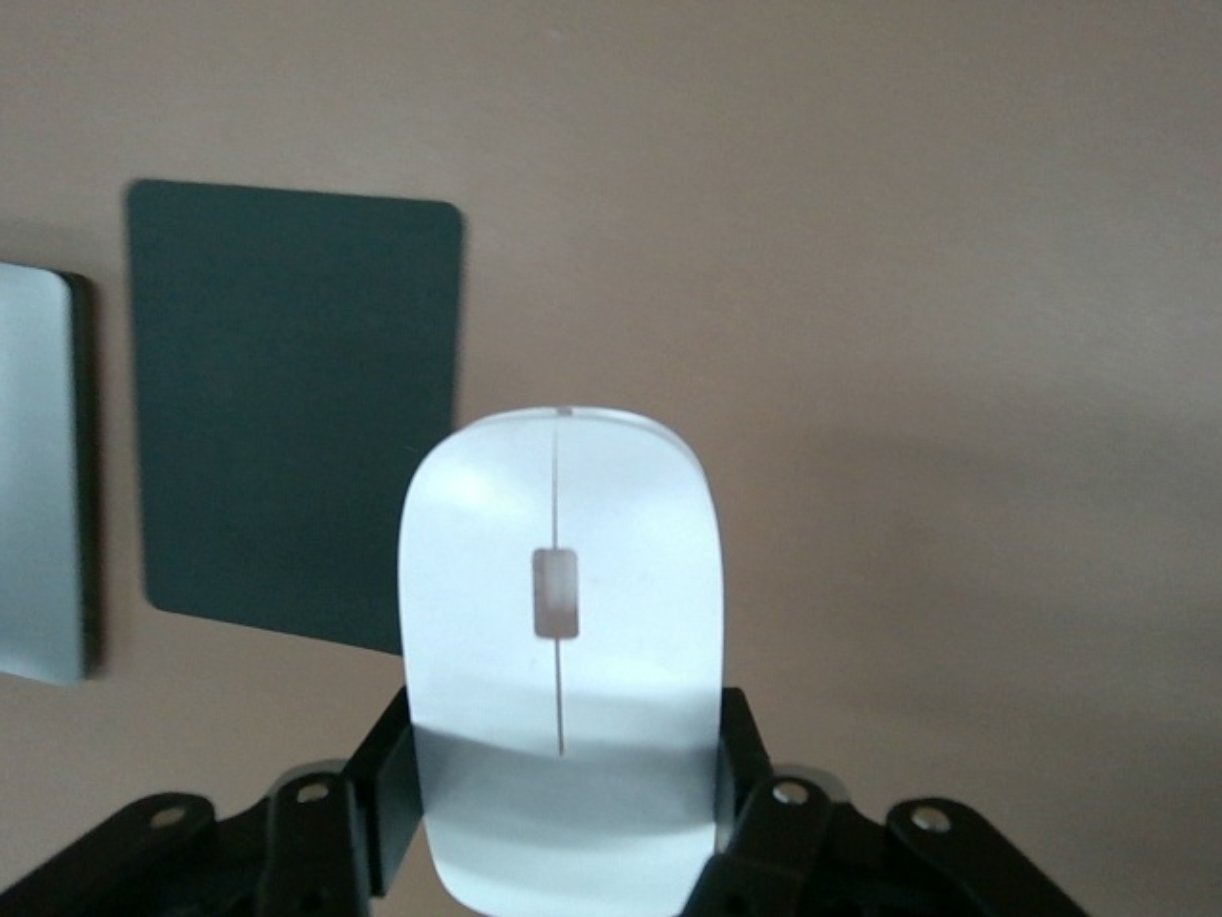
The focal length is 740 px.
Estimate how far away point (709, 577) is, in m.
0.128
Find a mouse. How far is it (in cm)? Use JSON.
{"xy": [562, 616], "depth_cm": 13.0}
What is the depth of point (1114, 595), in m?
0.296
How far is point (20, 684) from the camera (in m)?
0.399
